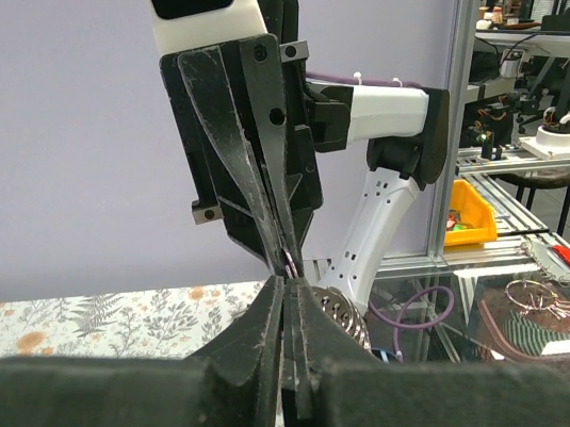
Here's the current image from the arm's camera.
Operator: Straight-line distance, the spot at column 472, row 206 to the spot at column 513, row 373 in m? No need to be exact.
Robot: 1.01
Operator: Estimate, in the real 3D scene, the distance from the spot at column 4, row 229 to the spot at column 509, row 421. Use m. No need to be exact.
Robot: 0.97
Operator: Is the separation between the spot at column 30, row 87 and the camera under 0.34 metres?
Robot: no
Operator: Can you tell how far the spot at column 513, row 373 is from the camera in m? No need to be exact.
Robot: 0.03
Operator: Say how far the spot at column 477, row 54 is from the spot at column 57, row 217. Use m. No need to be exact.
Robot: 0.93
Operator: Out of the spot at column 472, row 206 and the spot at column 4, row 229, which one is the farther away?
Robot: spot at column 472, row 206
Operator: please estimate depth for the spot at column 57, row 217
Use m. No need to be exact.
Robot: 0.81
